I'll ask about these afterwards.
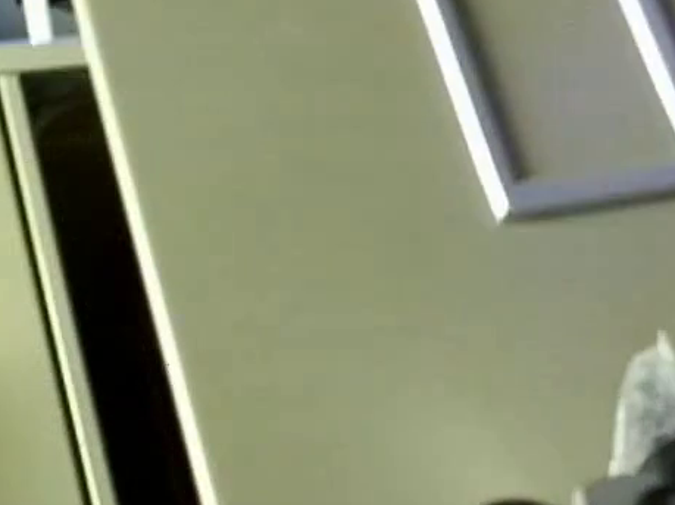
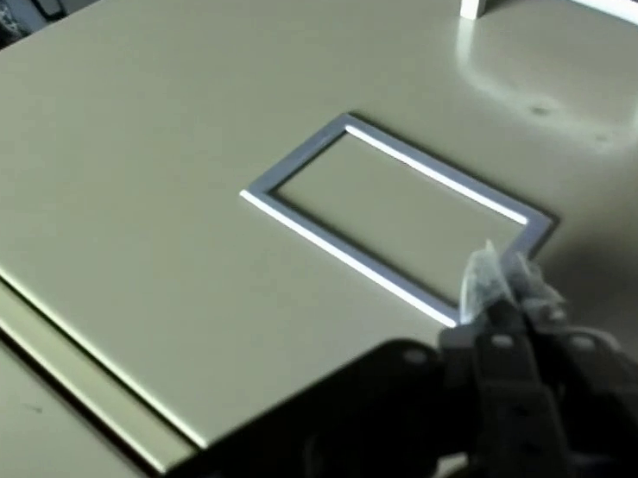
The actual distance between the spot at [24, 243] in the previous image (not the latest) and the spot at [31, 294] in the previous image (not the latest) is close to 27 millimetres.
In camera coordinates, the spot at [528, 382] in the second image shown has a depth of 103 millimetres.
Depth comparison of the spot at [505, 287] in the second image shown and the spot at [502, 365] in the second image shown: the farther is the spot at [505, 287] in the second image shown.
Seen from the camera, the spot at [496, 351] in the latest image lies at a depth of 120 millimetres.
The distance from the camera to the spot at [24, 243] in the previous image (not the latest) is 518 millimetres.
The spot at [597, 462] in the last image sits 93 millimetres from the camera.
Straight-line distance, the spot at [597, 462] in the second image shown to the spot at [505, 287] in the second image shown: 62 millimetres.
